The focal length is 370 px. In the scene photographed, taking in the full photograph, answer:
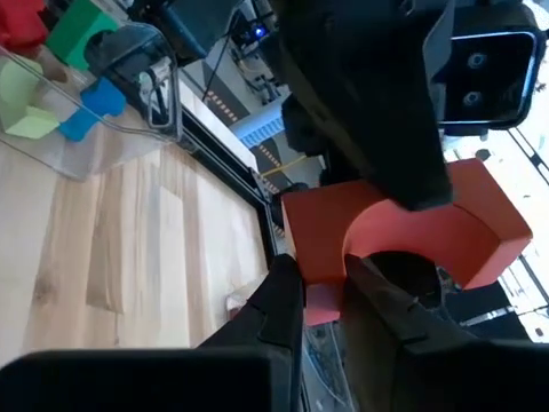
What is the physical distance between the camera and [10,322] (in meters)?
0.254

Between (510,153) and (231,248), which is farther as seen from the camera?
(510,153)

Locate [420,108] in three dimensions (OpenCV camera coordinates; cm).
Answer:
(4.3, -2.9, 10.7)

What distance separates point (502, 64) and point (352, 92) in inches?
3.69

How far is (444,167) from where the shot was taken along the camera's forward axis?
0.096 m

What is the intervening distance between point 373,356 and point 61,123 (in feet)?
1.101

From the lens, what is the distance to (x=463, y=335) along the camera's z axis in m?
0.061

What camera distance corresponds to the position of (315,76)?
0.119m

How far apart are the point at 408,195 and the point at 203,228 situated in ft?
1.519

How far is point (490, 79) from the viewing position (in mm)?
170

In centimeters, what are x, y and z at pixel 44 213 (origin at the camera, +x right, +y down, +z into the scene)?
(-19.2, 0.6, 31.4)

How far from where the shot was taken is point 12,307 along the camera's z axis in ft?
0.849

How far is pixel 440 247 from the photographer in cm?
11.1

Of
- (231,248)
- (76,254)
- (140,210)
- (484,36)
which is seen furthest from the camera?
(231,248)

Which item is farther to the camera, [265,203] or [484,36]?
[265,203]

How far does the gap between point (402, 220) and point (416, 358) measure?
6.0 centimetres

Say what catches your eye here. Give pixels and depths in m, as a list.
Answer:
- arch (316,300): 0.094 m

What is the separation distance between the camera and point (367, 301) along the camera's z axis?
0.075 meters
